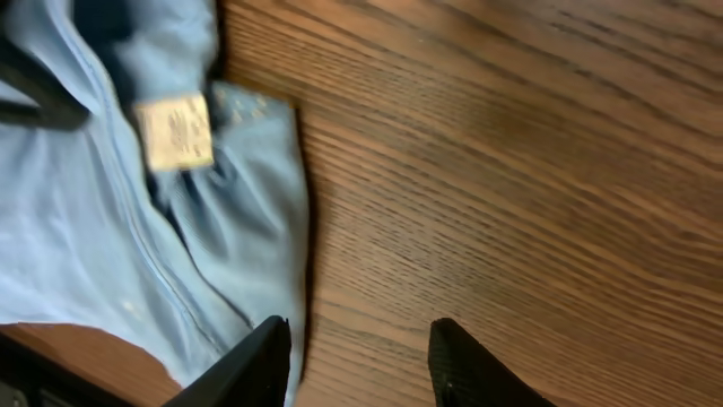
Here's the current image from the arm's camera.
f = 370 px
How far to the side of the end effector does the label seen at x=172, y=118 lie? 3.2in left
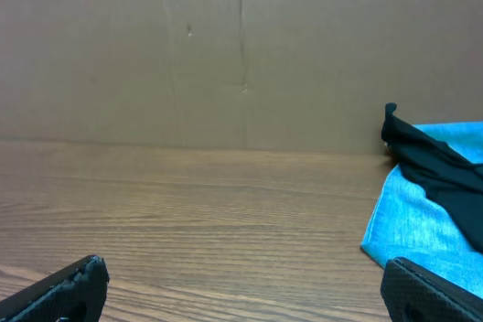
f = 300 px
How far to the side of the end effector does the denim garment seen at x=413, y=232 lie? 8.4in right
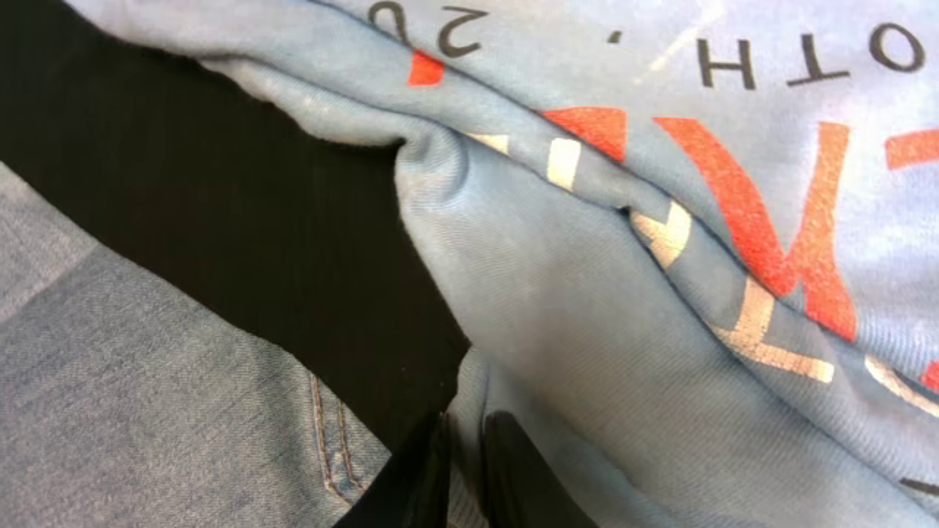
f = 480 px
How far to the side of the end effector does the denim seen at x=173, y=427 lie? 3.0in left
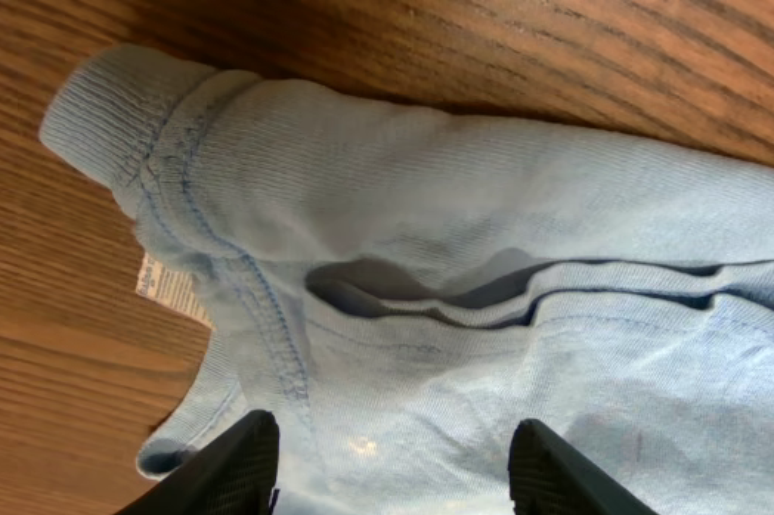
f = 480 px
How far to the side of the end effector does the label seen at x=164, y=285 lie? 2.7in left
